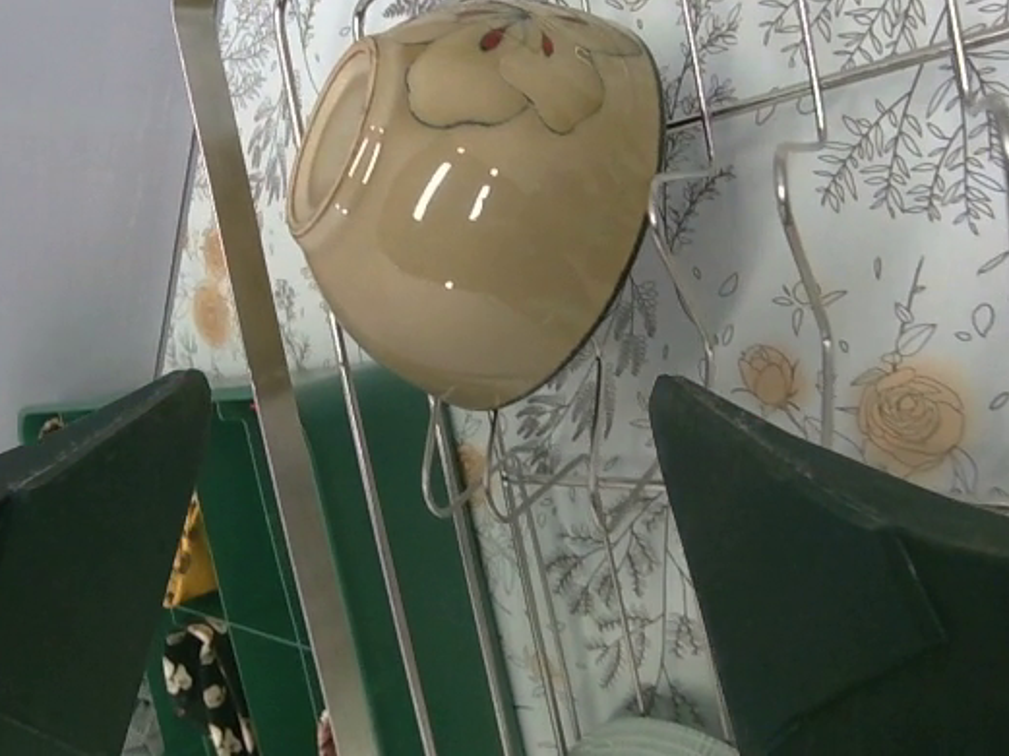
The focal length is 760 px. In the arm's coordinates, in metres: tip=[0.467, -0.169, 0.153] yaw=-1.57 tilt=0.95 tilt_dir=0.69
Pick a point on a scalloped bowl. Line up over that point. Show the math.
Scalloped bowl: pixel (479, 159)
Spot straight below the gripper: (533, 353)
Error right in the picture ≈ -0.006 m
Error up in the picture ≈ 0.044 m
Picture right, in the arm's axes = (cos(yaw), sin(yaw)) = (cos(-1.57), sin(-1.57)) = (0.001, -1.000)
Picture up, in the arm's axes = (-sin(yaw), cos(yaw)) = (1.000, 0.001)
Move = error right · picture right + error up · picture up = -0.006 · (0.001, -1.000) + 0.044 · (1.000, 0.001) = (0.044, 0.006) m
Target = tip + move = (0.467, -0.169) + (0.044, 0.006) = (0.511, -0.163) m
Length of the move = √(0.044² + 0.006²) = 0.044 m
Lined up before the move (within 0.02 m)? 0.044 ≥ 0.02, so no
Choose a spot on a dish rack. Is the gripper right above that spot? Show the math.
Dish rack: pixel (510, 485)
Spot straight below the gripper: (533, 353)
Error right in the picture ≈ -0.077 m
Error up in the picture ≈ -0.092 m
Picture right, in the arm's axes = (cos(yaw), sin(yaw)) = (cos(-1.57), sin(-1.57)) = (0.001, -1.000)
Picture up, in the arm's axes = (-sin(yaw), cos(yaw)) = (1.000, 0.001)
Move = error right · picture right + error up · picture up = -0.077 · (0.001, -1.000) + (-0.092) · (1.000, 0.001) = (-0.092, 0.077) m
Target = tip + move = (0.467, -0.169) + (-0.092, 0.077) = (0.375, -0.092) m
Length of the move = √((-0.092)² + 0.077²) = 0.120 m
Lined up (within 0.02 m)? 0.120 ≥ 0.02, so no
